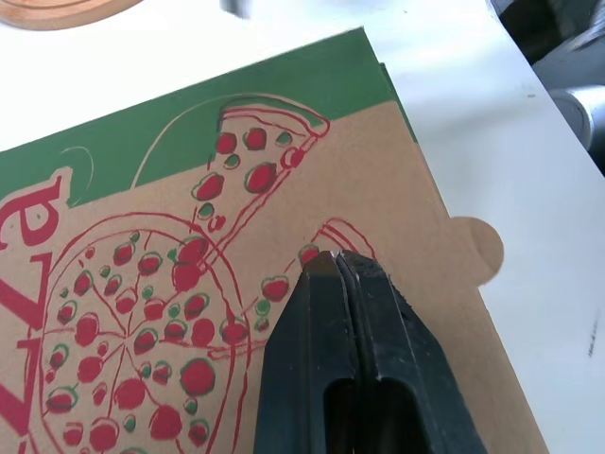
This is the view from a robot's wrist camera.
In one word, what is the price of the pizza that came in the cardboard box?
Unknown; the photo can't tell.
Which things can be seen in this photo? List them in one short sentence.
A cardboard pizza box, a dark gripper, a white surface, part of a round wooden-looking item and some blurry metallic and dark objects at the right.
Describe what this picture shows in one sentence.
A dark gripper is held over a brown pizza box printed with red and green pizza drawings, lying on a white surface.
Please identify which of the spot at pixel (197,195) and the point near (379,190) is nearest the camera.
The point near (379,190)
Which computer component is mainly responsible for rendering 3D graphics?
The graphics card (GPU)
